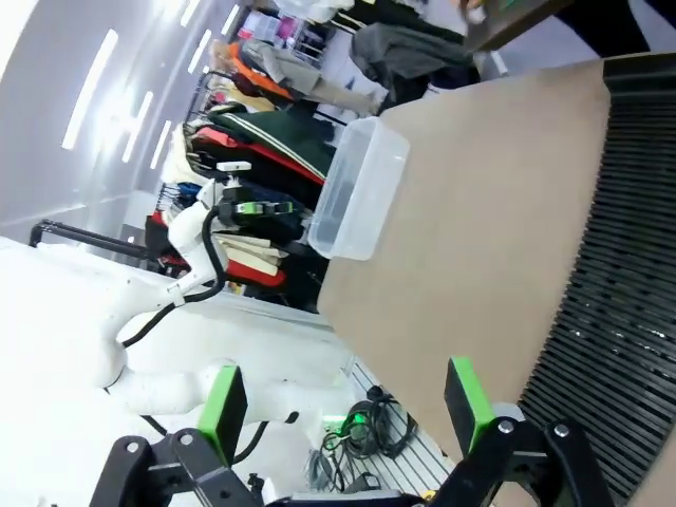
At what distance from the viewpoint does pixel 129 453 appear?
81 millimetres

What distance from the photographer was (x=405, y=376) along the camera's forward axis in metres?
0.623

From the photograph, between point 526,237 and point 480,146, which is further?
point 480,146

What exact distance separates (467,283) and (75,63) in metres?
3.079

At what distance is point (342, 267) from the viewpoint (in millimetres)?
982

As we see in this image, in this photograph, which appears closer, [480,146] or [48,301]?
[480,146]

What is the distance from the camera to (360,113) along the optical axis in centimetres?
332.8

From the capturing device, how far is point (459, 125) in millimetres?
664

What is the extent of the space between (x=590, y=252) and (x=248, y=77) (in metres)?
3.408

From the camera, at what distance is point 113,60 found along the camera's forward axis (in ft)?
9.310

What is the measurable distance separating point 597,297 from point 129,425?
229.1 cm

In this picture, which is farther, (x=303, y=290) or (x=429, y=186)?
(x=303, y=290)

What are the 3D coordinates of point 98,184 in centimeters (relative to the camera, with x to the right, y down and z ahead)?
(-287.1, -93.7, 386.5)

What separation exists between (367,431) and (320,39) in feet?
24.278

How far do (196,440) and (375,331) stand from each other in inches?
26.64

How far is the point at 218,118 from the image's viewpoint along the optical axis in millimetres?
1804

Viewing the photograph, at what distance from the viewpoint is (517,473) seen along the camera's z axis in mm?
85

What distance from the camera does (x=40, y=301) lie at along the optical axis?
154.6cm

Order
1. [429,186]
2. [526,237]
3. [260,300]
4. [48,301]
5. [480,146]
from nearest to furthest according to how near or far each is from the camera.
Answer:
1. [526,237]
2. [480,146]
3. [429,186]
4. [48,301]
5. [260,300]

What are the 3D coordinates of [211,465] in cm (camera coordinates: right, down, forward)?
(-3.2, 5.1, 8.2)

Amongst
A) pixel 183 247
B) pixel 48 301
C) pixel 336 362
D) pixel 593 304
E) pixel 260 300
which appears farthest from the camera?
pixel 260 300

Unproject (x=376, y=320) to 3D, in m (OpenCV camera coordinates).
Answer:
(0.076, 0.117, 0.761)

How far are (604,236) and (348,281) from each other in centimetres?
65.9
